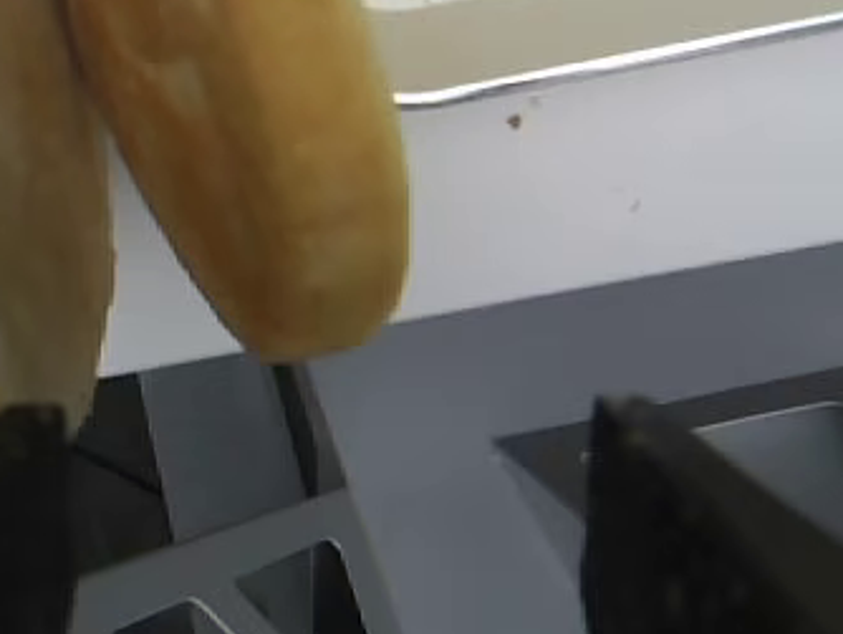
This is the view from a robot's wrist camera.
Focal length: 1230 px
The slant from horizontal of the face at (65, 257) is 85 degrees.
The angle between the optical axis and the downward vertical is 33 degrees.
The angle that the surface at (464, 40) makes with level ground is 74 degrees.
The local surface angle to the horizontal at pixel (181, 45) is 67 degrees.
